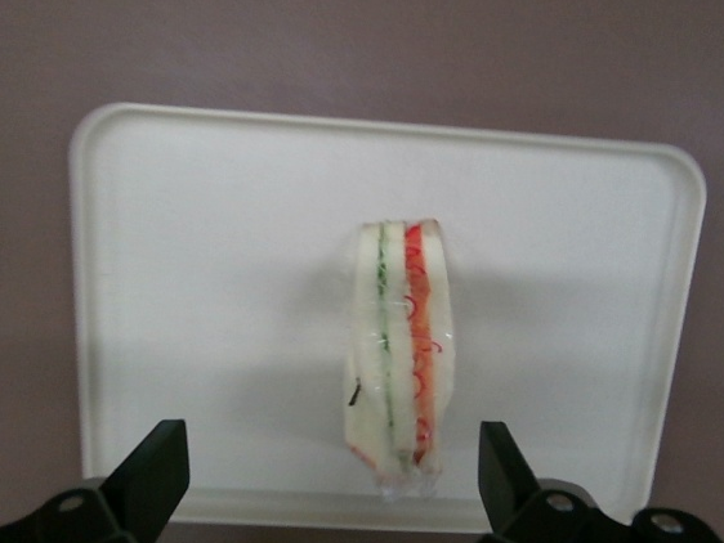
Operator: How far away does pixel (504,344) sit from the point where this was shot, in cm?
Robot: approximately 32.1 centimeters
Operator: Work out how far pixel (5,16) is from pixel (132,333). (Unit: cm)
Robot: approximately 19.5 centimeters
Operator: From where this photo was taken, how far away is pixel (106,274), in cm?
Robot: approximately 31.0 centimeters
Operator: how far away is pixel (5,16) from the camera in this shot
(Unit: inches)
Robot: approximately 11.3 inches
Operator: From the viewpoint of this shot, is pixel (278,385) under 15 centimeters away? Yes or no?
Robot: no
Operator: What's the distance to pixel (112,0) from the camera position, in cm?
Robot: approximately 28.6 centimeters
